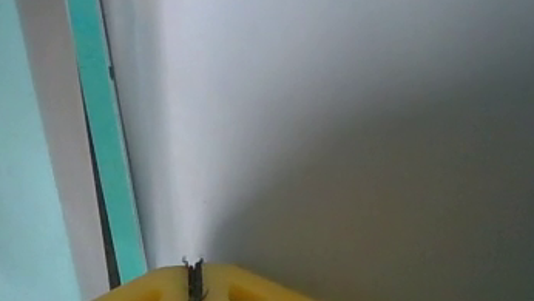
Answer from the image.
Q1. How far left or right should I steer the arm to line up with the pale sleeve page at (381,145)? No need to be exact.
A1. right by 1 in

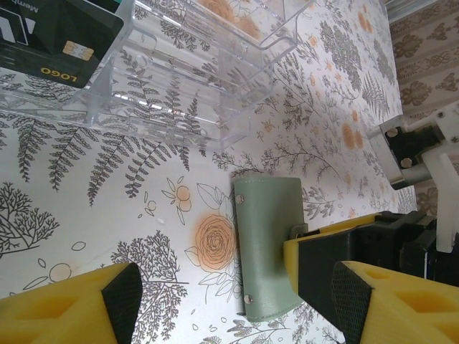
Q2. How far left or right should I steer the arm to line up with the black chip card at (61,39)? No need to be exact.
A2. left by 3 in

